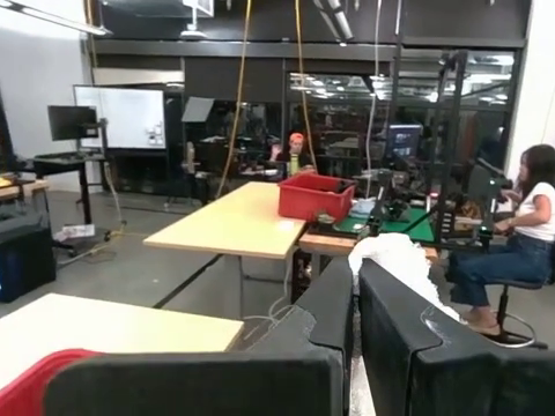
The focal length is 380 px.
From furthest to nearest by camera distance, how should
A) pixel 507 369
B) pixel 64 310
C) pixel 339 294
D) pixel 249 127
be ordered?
pixel 249 127 → pixel 64 310 → pixel 339 294 → pixel 507 369

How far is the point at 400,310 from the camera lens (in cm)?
7.0

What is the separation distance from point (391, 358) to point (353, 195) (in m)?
2.609

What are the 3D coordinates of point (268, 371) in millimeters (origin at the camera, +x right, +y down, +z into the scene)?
(-1, 15, 35)

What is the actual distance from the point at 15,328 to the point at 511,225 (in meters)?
2.510

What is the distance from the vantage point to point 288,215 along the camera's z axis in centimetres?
240.2

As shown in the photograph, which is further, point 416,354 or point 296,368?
point 416,354

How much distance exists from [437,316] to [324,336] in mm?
23

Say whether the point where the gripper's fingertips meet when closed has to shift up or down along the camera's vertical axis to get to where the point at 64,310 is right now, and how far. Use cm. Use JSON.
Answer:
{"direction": "down", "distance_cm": 30.8}

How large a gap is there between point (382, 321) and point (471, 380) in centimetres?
3.4

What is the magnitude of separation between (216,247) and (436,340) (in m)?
1.893

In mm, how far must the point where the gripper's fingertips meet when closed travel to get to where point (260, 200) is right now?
2741

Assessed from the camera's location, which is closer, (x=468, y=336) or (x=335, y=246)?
(x=468, y=336)

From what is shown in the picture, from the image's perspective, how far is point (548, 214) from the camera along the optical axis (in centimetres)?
211.9

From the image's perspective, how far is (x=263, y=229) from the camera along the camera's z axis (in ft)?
7.177

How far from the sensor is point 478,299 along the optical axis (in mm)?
2315

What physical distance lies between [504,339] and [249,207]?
1949mm

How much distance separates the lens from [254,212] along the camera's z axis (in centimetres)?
253.1

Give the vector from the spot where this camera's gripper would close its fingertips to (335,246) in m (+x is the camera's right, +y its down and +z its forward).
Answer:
(0.313, 0.200, 1.998)

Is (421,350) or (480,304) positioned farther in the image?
(480,304)

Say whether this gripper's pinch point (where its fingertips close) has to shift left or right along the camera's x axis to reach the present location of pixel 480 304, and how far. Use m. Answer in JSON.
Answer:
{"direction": "right", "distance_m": 1.317}

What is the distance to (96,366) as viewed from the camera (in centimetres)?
3.7

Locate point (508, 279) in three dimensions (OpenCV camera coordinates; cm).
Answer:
(140.9, 43.5, 213.6)

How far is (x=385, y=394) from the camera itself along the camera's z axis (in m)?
0.072

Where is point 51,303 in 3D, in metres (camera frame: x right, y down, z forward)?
(-0.744, 0.317, 1.316)

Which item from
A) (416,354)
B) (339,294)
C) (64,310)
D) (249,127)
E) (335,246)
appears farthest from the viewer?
(249,127)

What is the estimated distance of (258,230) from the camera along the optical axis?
2186mm
